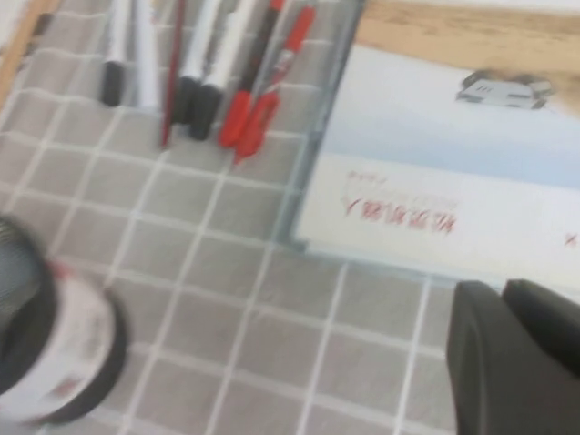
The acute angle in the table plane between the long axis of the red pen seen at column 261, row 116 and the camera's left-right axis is 70°.
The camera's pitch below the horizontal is 64°.
